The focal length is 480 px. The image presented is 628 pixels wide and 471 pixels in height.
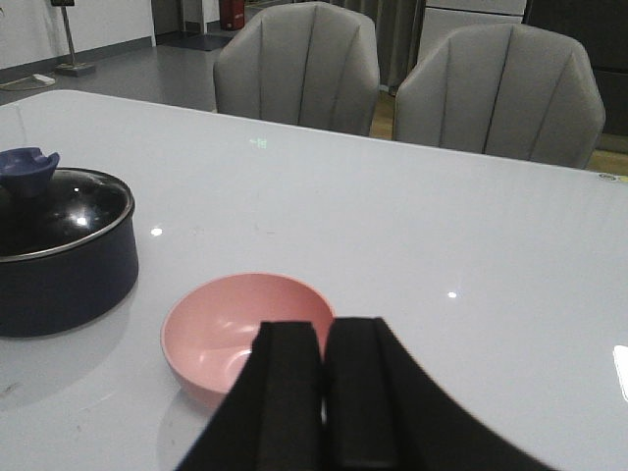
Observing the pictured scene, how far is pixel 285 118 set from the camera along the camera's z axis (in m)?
1.485

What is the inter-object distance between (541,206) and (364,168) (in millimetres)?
268

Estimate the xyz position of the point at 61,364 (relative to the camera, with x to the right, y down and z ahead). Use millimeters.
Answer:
(-207, 117, 405)

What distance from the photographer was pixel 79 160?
765 mm

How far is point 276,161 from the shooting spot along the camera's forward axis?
80.1cm

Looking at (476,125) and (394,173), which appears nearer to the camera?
(394,173)

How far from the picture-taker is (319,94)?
4.669ft

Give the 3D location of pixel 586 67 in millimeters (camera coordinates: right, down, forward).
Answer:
(646, -368, 1144)

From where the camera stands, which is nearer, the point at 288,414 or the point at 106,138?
the point at 288,414

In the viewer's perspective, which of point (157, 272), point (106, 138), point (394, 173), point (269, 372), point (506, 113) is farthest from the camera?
point (506, 113)

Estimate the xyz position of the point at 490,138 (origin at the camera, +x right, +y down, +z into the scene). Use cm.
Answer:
(47.7, -22.7, 129.2)

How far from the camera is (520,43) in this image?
1226 millimetres

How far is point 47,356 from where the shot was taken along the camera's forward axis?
0.411m

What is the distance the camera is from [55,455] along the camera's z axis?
33.5 cm

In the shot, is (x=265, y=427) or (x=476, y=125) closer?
(x=265, y=427)

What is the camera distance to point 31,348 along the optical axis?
0.417 m

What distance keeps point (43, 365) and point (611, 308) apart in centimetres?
54.5

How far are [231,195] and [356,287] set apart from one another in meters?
0.258

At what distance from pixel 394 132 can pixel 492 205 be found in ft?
2.003

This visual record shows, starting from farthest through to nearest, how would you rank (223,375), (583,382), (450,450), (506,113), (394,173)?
(506,113)
(394,173)
(583,382)
(223,375)
(450,450)

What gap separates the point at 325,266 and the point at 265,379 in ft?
1.505

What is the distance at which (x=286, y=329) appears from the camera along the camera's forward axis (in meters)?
0.107

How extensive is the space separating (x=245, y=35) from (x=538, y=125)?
830 mm
